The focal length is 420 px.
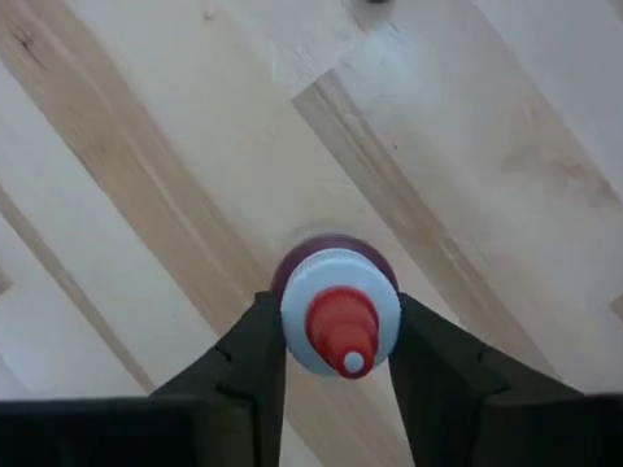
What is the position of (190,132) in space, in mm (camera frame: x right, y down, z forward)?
(-54, -44, 185)

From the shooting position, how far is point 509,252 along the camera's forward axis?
7.53 inches

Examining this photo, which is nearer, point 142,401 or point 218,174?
point 142,401

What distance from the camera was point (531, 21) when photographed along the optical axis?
0.18 meters

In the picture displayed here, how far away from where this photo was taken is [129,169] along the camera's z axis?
185mm

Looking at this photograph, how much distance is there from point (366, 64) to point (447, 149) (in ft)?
0.17

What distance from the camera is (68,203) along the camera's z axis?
186 mm

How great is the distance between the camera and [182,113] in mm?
184

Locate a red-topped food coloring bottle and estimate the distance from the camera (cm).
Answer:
(338, 318), 8.4 cm

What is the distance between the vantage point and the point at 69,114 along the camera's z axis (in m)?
0.18

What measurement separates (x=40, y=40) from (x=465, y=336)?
20.8 centimetres

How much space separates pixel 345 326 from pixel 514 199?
5.48 inches

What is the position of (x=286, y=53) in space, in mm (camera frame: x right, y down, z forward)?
(-11, -78, 184)

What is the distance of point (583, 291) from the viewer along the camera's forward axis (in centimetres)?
19.3

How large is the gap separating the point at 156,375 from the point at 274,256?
0.257 ft

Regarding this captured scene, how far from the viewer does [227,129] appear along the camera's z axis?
0.608ft

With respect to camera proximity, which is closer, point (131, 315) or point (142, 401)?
point (142, 401)

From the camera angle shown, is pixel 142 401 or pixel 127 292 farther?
pixel 127 292
